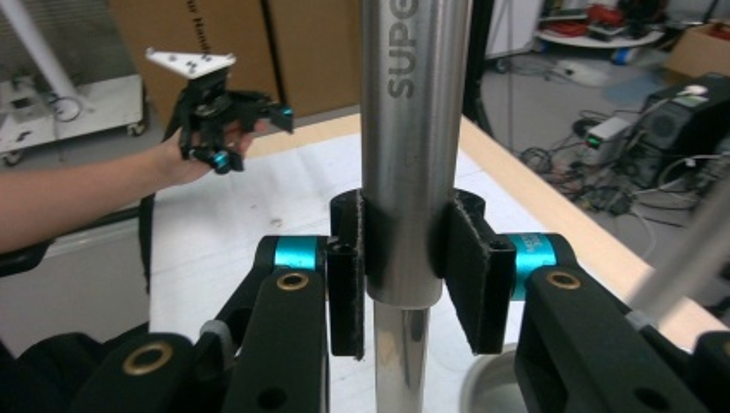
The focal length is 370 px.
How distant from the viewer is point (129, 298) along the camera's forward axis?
50.65 inches

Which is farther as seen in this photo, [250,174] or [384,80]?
[250,174]

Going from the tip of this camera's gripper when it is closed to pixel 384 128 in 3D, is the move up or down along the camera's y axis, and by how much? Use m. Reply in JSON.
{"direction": "up", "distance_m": 0.027}

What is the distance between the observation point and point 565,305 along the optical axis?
63mm

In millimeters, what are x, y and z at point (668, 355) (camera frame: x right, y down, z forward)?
(51, 25, 62)

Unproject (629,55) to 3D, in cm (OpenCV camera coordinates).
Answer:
(174.0, -99.2, 242.8)

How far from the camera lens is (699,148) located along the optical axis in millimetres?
1461

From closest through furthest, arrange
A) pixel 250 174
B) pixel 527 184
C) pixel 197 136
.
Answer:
pixel 197 136
pixel 527 184
pixel 250 174

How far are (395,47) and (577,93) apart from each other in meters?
2.536

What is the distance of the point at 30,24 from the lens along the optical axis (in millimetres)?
1805

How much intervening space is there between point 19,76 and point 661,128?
309.8cm

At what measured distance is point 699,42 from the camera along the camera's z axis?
2039mm

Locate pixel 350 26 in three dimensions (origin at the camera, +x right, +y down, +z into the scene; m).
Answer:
(-0.069, -0.924, 1.906)

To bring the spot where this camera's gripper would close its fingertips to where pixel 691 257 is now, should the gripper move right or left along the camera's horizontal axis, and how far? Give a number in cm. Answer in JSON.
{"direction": "right", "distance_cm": 14.3}

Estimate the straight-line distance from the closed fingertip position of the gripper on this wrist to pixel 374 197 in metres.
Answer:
0.019

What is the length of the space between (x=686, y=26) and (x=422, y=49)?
3307 millimetres

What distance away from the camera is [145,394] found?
4.9 cm

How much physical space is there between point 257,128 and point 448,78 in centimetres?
46.0

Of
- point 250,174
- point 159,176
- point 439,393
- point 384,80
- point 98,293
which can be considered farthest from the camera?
point 98,293

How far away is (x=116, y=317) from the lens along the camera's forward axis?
4.058 feet

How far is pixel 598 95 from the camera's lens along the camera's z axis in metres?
2.167

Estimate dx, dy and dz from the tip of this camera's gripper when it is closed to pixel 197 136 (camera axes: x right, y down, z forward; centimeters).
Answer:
(-21.1, -9.4, 34.0)

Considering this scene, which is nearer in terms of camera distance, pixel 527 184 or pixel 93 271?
pixel 527 184

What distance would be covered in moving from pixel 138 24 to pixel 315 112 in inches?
36.13

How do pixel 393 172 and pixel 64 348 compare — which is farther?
pixel 64 348

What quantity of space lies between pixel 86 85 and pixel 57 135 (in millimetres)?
575

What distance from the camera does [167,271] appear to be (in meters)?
0.480
